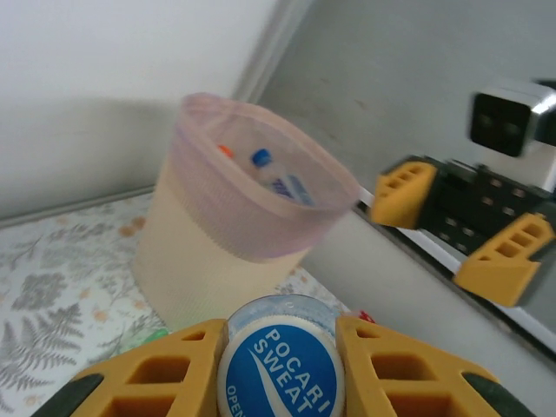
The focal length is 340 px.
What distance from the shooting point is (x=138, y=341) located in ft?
1.580

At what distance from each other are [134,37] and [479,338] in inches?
36.92

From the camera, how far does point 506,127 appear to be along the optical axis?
0.226 metres

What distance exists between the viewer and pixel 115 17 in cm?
49.4

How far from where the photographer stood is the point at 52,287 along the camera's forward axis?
47.9 centimetres

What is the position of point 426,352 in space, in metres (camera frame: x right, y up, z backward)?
(0.031, -0.029, -0.069)

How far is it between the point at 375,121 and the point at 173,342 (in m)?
0.775

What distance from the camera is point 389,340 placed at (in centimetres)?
7.5

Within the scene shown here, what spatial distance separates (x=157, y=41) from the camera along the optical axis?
0.578 metres

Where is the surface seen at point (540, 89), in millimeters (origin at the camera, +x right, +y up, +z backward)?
(168, 75, -213)

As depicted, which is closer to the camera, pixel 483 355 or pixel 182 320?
pixel 182 320

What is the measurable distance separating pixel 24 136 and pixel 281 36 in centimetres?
54.9

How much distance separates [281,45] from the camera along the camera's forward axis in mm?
785

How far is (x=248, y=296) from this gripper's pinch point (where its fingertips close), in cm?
39.5

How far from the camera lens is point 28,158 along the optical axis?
1.752 ft

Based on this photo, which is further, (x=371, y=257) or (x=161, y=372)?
(x=371, y=257)

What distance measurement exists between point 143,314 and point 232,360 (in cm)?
50.3

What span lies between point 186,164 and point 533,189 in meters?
0.339

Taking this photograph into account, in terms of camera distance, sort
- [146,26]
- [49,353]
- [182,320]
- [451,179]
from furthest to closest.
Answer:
1. [146,26]
2. [182,320]
3. [49,353]
4. [451,179]

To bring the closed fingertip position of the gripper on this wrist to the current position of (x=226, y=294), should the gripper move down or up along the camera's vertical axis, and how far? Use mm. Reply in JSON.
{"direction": "down", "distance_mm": 80}

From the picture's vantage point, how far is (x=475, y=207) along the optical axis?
0.858 ft

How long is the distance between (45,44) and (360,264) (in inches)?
30.68

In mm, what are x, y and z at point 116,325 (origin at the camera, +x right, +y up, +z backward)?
(-224, -166, -484)

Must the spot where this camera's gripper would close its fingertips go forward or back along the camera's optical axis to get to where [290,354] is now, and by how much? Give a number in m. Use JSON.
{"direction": "back", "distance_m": 0.021}

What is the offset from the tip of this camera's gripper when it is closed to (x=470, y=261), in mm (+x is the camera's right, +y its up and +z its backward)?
(112, 4, -103)

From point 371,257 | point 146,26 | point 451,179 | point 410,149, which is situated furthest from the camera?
point 371,257
